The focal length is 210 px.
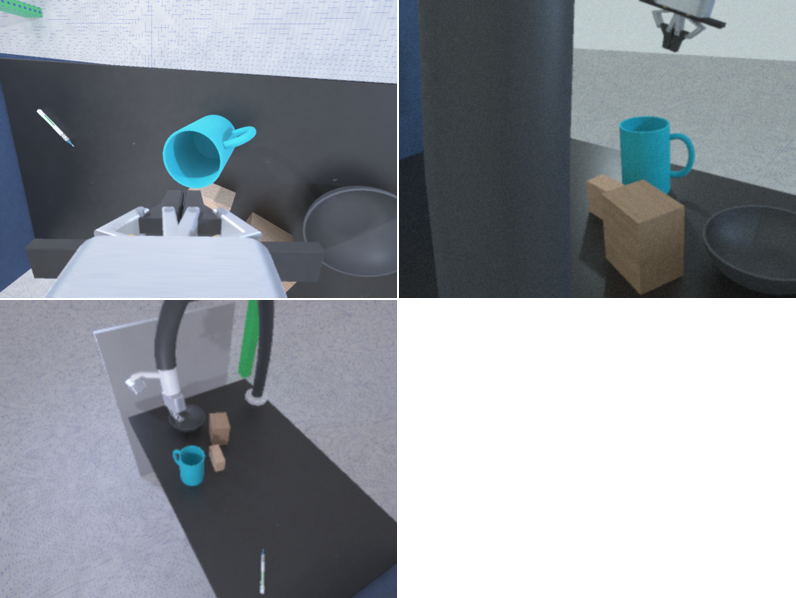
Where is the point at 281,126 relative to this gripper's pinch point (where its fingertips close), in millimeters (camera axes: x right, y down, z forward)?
(132, -64, 172)

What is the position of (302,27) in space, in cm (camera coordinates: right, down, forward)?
(39.3, -46.1, 80.5)

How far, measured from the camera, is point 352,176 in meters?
0.302

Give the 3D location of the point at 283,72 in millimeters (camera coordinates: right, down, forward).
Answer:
(346, -313, 868)

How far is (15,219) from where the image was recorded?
55.6 centimetres

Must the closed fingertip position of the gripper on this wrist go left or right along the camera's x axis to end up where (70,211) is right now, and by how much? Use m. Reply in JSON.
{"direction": "left", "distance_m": 0.302}

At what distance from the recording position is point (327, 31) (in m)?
0.785

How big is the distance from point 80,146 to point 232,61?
0.717 meters

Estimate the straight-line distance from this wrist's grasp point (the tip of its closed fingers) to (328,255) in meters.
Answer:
0.299

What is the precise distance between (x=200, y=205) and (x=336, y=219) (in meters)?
0.298

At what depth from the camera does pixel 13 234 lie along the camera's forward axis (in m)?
0.555

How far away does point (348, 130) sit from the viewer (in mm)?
287

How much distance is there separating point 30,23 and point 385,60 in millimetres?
1704

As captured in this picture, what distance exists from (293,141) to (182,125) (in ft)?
0.575

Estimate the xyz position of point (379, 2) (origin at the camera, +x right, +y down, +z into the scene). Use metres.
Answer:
(0.612, -0.494, 0.720)

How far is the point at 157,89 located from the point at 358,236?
15.27 inches

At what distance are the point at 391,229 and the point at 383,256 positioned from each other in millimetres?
39

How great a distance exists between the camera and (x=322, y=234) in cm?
32.9

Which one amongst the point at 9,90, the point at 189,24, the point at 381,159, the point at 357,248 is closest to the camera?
the point at 381,159

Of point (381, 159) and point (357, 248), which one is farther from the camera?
point (357, 248)

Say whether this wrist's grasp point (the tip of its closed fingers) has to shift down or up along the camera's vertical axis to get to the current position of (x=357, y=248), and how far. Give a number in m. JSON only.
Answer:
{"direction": "down", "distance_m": 0.117}

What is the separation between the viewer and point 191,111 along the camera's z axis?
34.9 cm

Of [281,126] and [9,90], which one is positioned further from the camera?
[9,90]

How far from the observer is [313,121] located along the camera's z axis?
0.297 m

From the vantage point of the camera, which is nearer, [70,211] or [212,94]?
[212,94]

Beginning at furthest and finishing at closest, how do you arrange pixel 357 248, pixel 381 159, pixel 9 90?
pixel 9 90 > pixel 357 248 > pixel 381 159

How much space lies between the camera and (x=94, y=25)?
1.071m
